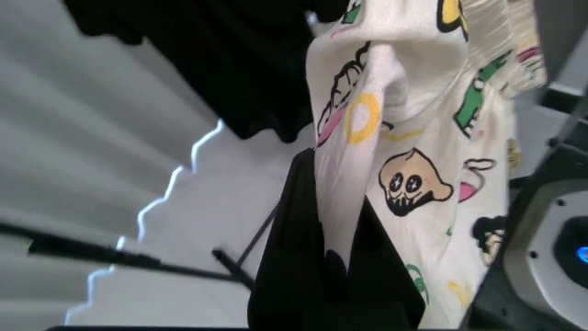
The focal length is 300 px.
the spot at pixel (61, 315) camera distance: 51.5 in
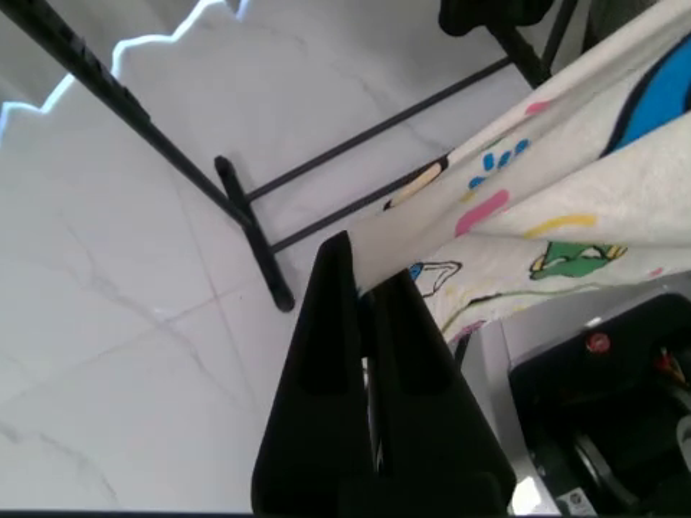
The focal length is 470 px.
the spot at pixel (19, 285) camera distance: 43.4 in
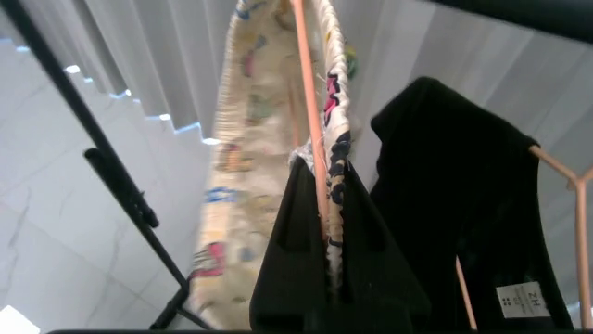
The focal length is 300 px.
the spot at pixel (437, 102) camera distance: 12.6 in
